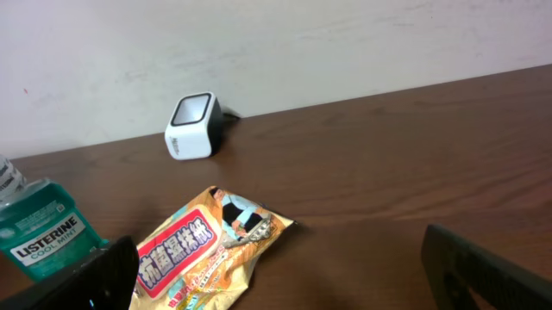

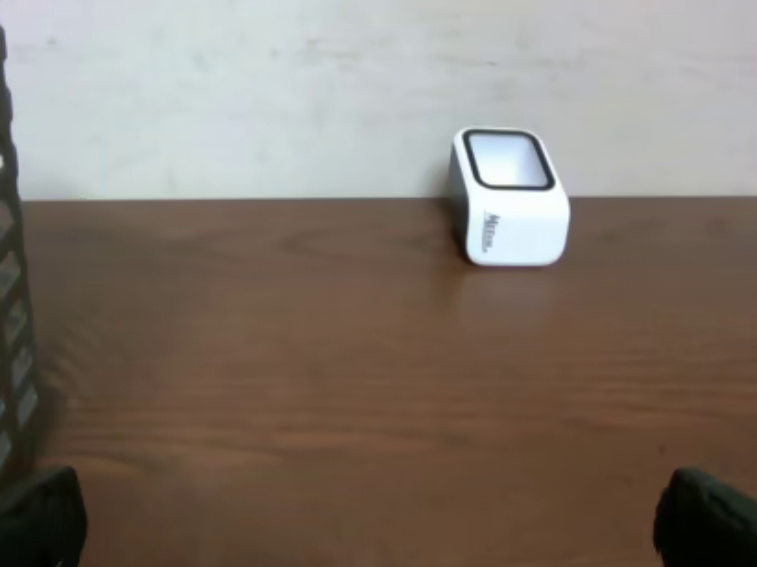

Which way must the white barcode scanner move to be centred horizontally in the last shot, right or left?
left
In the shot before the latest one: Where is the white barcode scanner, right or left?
left
